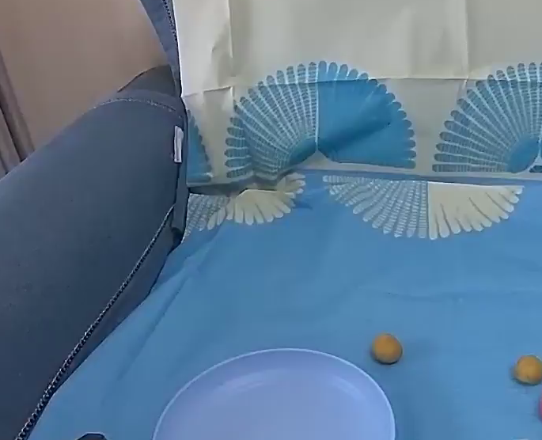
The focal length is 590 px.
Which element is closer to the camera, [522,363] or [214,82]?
[522,363]

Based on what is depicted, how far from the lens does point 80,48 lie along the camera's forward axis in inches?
41.67

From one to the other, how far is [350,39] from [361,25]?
0.074ft

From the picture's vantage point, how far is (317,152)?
791mm

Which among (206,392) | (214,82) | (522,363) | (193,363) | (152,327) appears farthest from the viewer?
(214,82)

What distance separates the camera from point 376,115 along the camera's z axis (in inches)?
29.63

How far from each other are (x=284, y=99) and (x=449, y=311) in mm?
360

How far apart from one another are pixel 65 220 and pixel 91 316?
10.5cm

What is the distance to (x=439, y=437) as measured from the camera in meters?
0.435

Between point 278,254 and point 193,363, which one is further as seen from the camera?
point 278,254

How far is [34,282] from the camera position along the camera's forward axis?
530 mm

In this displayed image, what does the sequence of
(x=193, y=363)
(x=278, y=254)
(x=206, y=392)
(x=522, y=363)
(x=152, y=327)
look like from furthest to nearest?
(x=278, y=254), (x=152, y=327), (x=193, y=363), (x=206, y=392), (x=522, y=363)

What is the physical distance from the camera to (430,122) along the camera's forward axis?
0.738 metres

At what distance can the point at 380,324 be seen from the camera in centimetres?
56.8

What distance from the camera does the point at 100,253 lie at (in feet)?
2.058

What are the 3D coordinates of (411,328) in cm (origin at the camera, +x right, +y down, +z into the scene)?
(13.5, 10.3, 55.5)

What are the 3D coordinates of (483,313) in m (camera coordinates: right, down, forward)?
(0.209, 0.089, 0.553)

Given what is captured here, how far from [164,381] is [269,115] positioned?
15.35 inches

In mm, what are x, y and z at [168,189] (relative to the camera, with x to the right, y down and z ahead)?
(-136, -42, 782)

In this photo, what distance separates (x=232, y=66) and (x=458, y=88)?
0.294 metres

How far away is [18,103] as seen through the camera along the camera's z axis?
45.36 inches

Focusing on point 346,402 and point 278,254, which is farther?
point 278,254

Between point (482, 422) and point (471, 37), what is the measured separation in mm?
474
